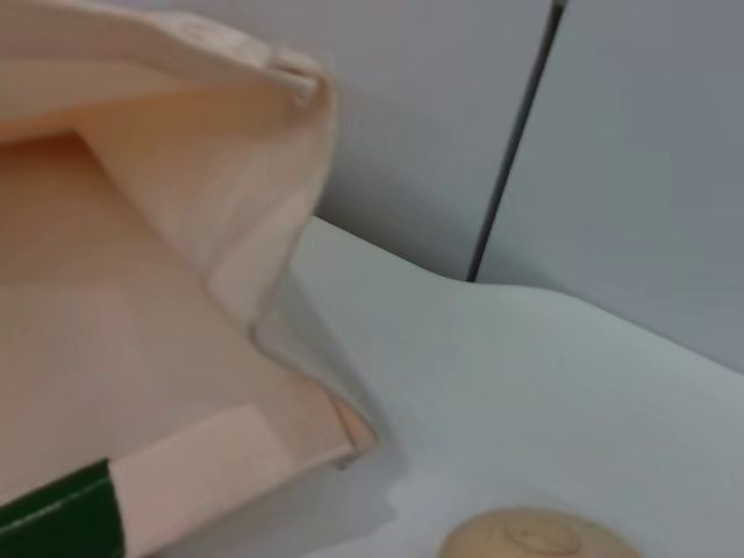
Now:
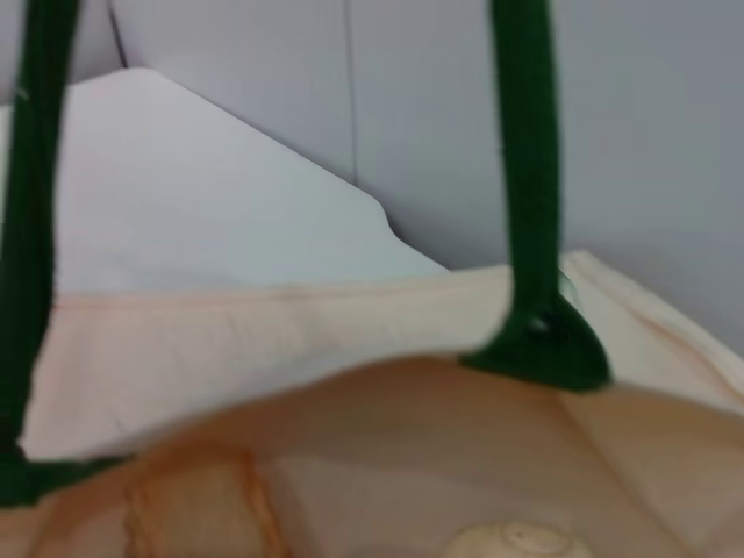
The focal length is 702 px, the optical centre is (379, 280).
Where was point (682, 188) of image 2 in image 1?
out of view
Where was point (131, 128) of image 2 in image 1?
out of view
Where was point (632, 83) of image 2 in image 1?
out of view
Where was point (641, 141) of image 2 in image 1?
out of view
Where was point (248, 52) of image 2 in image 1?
out of view
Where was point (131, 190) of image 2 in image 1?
out of view
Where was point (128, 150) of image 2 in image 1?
out of view
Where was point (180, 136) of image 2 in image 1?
out of view
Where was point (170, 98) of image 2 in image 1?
out of view
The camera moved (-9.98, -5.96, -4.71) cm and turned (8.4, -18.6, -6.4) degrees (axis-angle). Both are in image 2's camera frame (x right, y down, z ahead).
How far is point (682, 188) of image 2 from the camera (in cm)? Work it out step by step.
Match in image 1: out of view, so can't triangulate
Depth: about 35.8 cm
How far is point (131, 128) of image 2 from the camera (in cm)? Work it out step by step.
Match in image 1: out of view, so can't triangulate
Depth: about 68.1 cm
